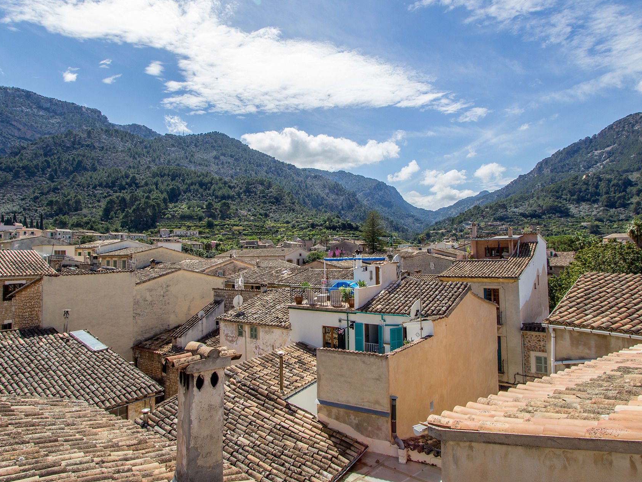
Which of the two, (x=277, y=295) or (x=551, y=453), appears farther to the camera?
(x=277, y=295)

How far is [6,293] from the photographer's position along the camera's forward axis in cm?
2340

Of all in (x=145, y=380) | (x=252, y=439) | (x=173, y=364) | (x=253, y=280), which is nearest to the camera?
(x=173, y=364)

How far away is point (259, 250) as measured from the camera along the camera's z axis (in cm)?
7281

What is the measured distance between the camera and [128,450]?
675cm

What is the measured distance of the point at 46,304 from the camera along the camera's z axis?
63.2 feet

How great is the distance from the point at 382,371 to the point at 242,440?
3819mm

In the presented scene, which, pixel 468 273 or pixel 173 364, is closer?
pixel 173 364

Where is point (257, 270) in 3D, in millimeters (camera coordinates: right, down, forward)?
(-6125, 2866, 40225)

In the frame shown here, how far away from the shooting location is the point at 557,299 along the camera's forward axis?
1192 inches

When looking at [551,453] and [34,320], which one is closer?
[551,453]

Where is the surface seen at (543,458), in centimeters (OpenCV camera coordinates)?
(211, 206, 391)

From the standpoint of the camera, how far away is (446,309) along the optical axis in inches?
533

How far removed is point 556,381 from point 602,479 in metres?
3.10

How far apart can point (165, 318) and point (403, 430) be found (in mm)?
17667

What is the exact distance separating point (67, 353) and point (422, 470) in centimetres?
1376

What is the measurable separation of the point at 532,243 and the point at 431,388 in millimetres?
17742

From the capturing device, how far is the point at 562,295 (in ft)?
98.7

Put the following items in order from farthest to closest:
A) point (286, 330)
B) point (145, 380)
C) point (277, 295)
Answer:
point (277, 295) → point (286, 330) → point (145, 380)

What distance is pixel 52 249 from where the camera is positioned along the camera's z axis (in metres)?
51.6

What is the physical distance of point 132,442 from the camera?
7.33m

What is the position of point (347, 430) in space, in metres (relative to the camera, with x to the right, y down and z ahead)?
(0.72, 5.15, 11.32)

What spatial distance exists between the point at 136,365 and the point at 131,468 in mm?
19538
